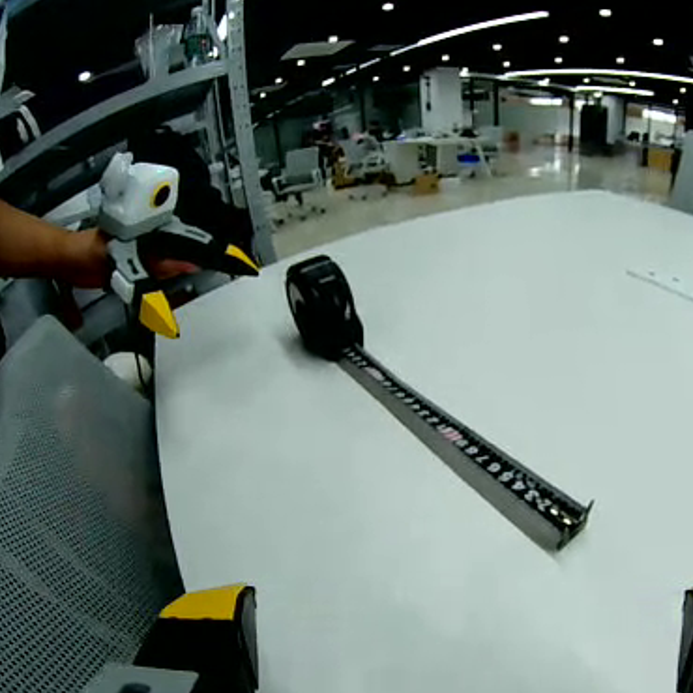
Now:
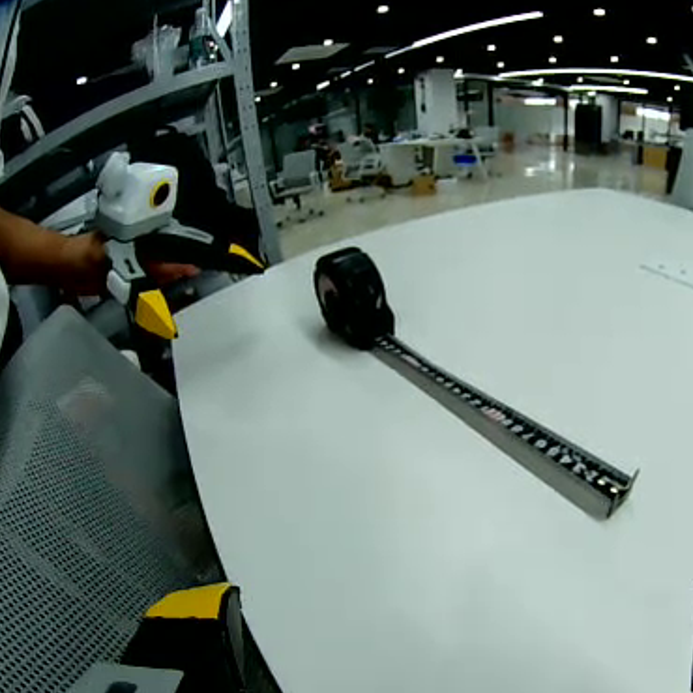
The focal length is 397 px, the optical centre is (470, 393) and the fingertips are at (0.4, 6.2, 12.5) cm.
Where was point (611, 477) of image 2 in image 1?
[564, 508]
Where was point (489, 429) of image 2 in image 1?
[444, 449]
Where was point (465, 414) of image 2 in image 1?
[422, 432]
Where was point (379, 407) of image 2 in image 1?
[344, 420]
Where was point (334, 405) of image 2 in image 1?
[296, 418]
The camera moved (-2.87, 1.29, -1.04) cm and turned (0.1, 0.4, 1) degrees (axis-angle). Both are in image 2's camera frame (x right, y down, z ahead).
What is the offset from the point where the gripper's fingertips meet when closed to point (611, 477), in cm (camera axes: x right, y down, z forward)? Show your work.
In image 1: (564, 508)
Lens distortion: small
Without the rotation = (564, 508) rotated by (-0.1, -0.4, -1) degrees = (563, 507)
Parallax in x = 563 - 611 = -48 px
Pixels from centre = 563 - 470 = 93 px
Depth = (focal length · move right - pixels from centre · move ahead) / parallax = (397 · (-2.87) - 93 · (-1.04)) / (-48) = (-1139.39 - (-96.72)) / (-48) = -1042.67 / (-48) = 21.7 cm
Right of the camera ≈ 8.1 cm
Down from the camera ≈ 4.9 cm
From the fingertips = (right, down, depth) - fingertips = (8.1, 4.9, 21.7) - (0.4, 6.2, 12.5) = (7.7, -1.3, 9.2) cm
If I closed now, would that point be between the fingertips? no
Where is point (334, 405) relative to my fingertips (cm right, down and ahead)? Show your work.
In image 1: (296, 418)
Lens distortion: too large to triangulate
Depth by eye ≈ 29.1 cm
Right of the camera ≈ -10.4 cm
Down from the camera ≈ 0.9 cm
From the fingertips = (right, down, depth) - fingertips = (-10.4, 0.9, 29.1) - (0.4, 6.2, 12.5) = (-10.8, -5.3, 16.6) cm
If I closed now, would that point be between the fingertips? no
